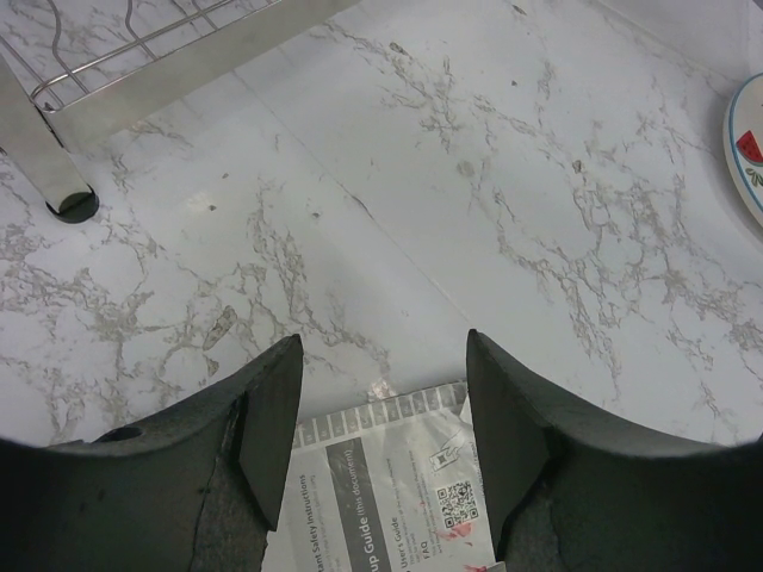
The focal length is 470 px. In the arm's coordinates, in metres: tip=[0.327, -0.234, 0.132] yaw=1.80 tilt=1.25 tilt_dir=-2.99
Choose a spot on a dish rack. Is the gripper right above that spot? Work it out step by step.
Dish rack: at (64, 112)
Spot straight below the gripper: (336, 395)
Error right in the image ≈ -0.126 m
Error up in the image ≈ 0.099 m
Image right, in the arm's axes = (cos(yaw), sin(yaw)) = (cos(1.80), sin(1.80)) = (-0.227, 0.974)
Image up, in the arm's axes = (-sin(yaw), cos(yaw)) = (-0.974, -0.227)
Move = error right * image right + error up * image up = -0.126 * (-0.227, 0.974) + 0.099 * (-0.974, -0.227) = (-0.068, -0.145) m
Goal = tip + move = (0.327, -0.234) + (-0.068, -0.145) = (0.259, -0.379) m
Length of the move = sqrt((-0.068)^2 + (-0.145)^2) = 0.160 m
Lined up (within 0.02 m)? 0.160 >= 0.02, so no
